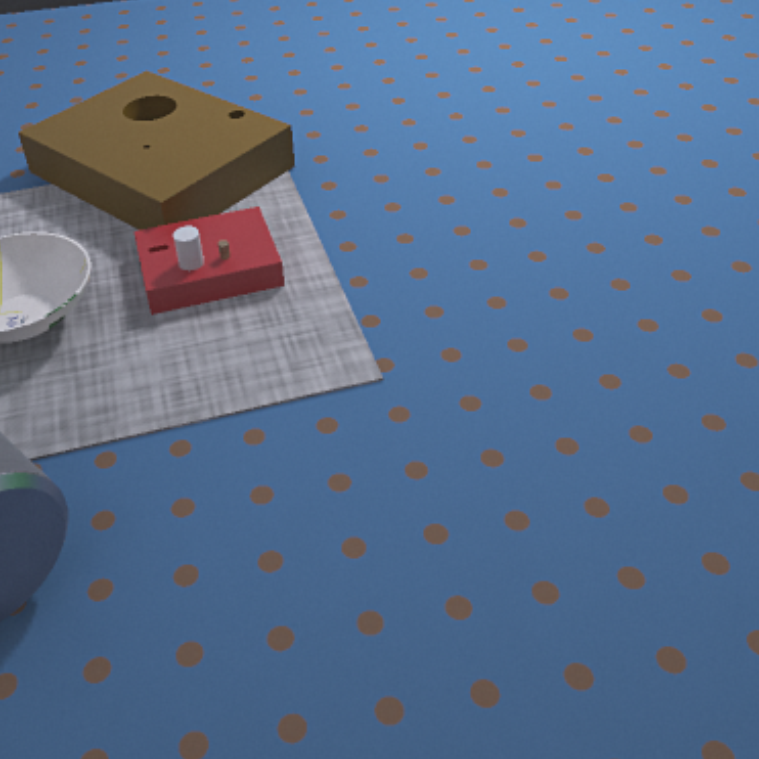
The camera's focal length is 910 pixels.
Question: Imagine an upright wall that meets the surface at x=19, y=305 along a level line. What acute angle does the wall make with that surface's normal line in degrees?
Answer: 2

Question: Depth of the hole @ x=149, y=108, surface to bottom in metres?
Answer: 0.017

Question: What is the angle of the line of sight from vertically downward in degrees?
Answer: 46

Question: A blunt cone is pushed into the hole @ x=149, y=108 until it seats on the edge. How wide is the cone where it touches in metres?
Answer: 0.038

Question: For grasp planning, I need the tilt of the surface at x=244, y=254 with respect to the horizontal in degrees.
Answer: 0

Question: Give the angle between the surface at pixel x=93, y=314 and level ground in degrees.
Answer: 0

